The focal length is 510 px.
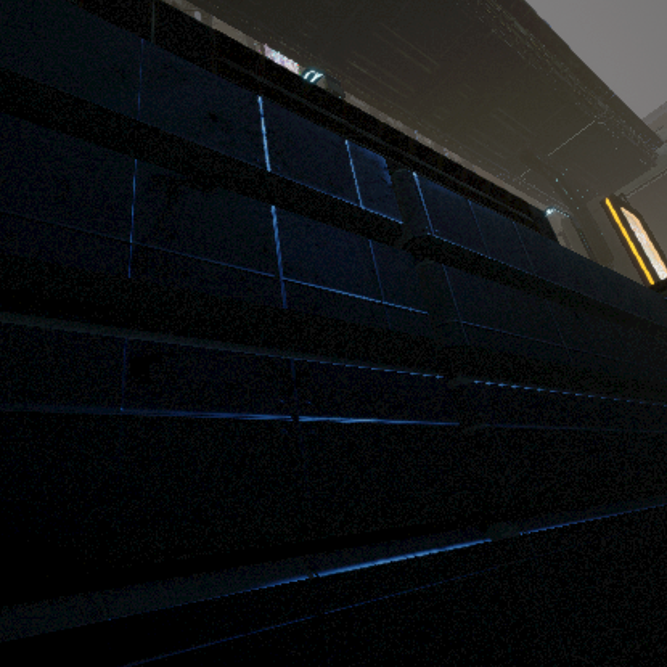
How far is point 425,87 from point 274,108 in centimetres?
1566

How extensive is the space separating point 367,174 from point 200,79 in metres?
1.32

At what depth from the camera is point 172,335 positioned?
91.0 inches

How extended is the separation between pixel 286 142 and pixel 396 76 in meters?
15.2

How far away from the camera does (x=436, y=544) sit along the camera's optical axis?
265 cm

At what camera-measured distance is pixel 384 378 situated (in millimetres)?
2884

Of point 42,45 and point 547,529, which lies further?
point 547,529

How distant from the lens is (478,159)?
21.2 metres

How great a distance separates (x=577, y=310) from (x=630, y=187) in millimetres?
23388

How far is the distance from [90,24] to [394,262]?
220cm

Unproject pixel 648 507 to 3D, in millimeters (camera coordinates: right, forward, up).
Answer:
(2555, 4151, -1383)

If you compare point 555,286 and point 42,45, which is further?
point 555,286

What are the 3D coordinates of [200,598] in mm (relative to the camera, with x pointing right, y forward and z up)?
(-432, 1882, -863)

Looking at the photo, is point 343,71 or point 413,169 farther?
point 343,71

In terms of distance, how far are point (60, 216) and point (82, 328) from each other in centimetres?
49

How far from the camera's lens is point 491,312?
3956 millimetres

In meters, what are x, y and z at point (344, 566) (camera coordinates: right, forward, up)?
(0.06, 2.27, -0.94)

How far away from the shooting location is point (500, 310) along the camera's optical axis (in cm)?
407

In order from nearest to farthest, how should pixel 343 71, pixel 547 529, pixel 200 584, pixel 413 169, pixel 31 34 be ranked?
pixel 200 584 → pixel 31 34 → pixel 547 529 → pixel 413 169 → pixel 343 71

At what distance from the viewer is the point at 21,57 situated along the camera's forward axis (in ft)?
7.64

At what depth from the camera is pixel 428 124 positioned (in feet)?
60.9

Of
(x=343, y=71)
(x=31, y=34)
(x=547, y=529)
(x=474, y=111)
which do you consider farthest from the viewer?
(x=474, y=111)

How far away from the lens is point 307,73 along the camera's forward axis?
36.3 feet
